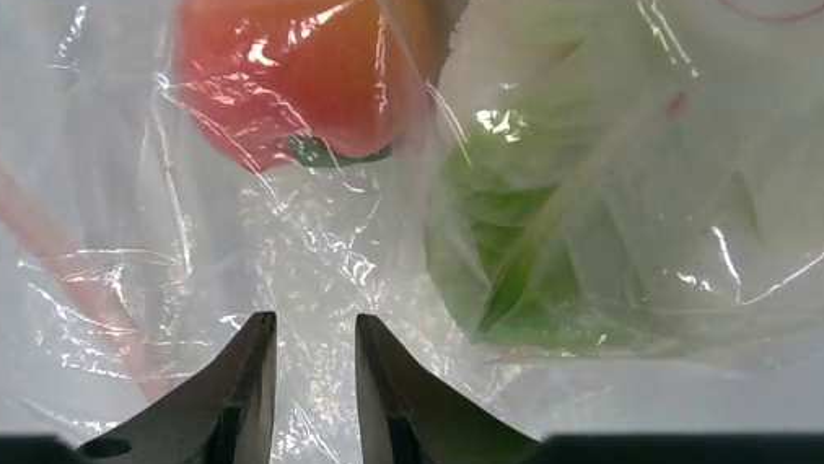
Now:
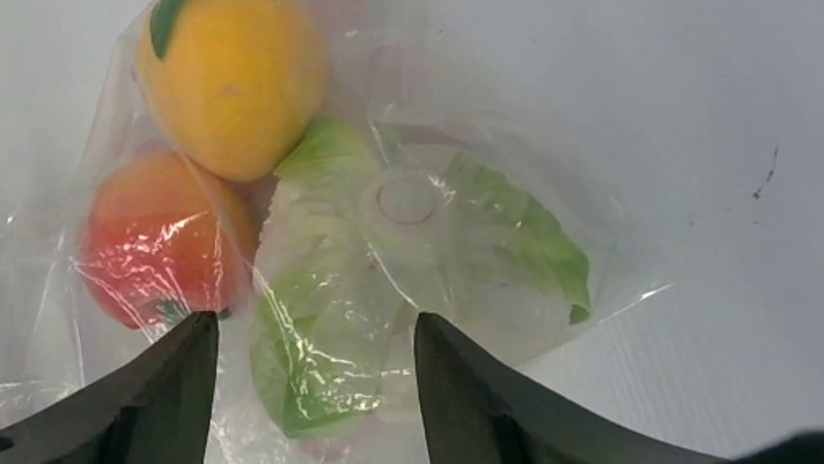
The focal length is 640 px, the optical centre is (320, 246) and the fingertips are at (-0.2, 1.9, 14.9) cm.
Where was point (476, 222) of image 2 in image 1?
out of view
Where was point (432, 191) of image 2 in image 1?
out of view
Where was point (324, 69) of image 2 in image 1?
out of view
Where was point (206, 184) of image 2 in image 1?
out of view
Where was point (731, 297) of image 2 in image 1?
out of view
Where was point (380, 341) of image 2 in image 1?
[673, 238]
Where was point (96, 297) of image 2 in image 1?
[200, 129]
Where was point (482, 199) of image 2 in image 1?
out of view
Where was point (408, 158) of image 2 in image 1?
out of view
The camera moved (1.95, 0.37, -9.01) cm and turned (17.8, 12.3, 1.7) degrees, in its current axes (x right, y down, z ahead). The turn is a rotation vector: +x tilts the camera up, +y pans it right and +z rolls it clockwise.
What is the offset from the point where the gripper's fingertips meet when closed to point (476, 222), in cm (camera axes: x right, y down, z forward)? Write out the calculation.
Same point in image 1: out of view, so can't triangulate
Depth: about 21.7 cm
Right of the camera = (x - centre x) * depth / focal length = (476 - 320) * 21.7 / 640 = 5.3 cm
Down from the camera = (y - centre y) * depth / focal length = (222 - 246) * 21.7 / 640 = -0.8 cm
Offset = (right, down, depth) - fingertips = (5.3, -0.8, 21.7) - (-0.2, 1.9, 14.9) = (5.5, -2.7, 6.8) cm
Between the fingers? no
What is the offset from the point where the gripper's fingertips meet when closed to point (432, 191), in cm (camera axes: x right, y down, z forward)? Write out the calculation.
Same point in image 1: out of view, so can't triangulate
Depth: about 21.9 cm
Right of the camera = (x - centre x) * depth / focal length = (432 - 320) * 21.9 / 640 = 3.8 cm
Down from the camera = (y - centre y) * depth / focal length = (191 - 246) * 21.9 / 640 = -1.9 cm
Offset = (right, down, depth) - fingertips = (3.8, -1.9, 21.9) - (-0.2, 1.9, 14.9) = (4.0, -3.8, 7.0) cm
Between the fingers? no
